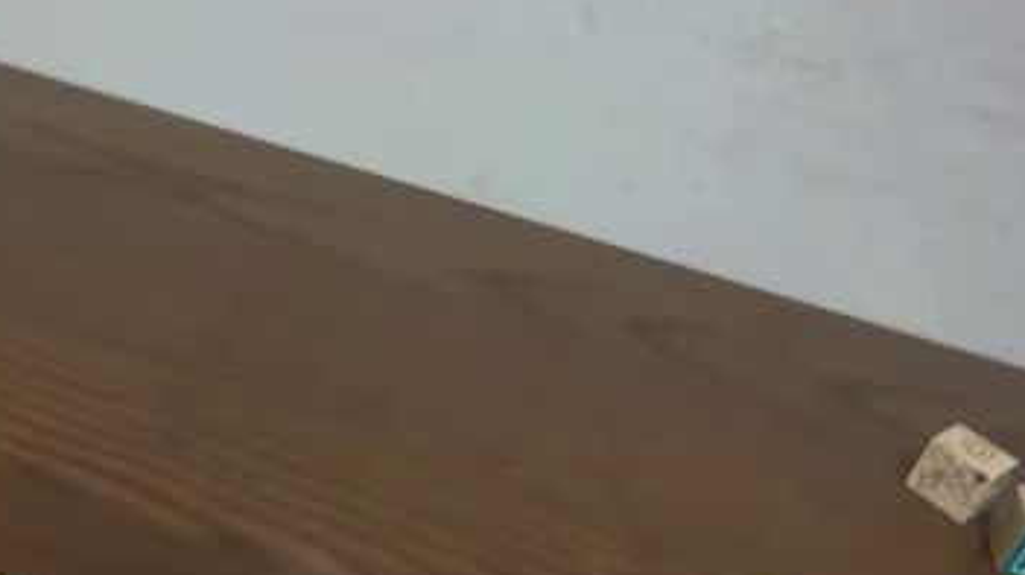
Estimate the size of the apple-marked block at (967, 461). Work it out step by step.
True span ≈ 3.9 cm
Edge pixels: (936, 506), (985, 437)
Span in pixels = sqrt((985 - 936)^2 + (506 - 437)^2) = 85 px
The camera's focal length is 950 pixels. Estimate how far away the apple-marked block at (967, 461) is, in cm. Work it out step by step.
Distance from the camera = focal length * true span / span in pixels = 950 * 3.9 / 85 = 43.6 cm
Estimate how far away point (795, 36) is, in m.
0.536
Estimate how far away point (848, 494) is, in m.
0.435
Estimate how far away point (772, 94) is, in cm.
55.4
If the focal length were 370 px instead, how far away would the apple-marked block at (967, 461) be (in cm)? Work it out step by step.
Distance from the camera = focal length * true span / span in pixels = 370 * 3.9 / 85 = 17.0 cm
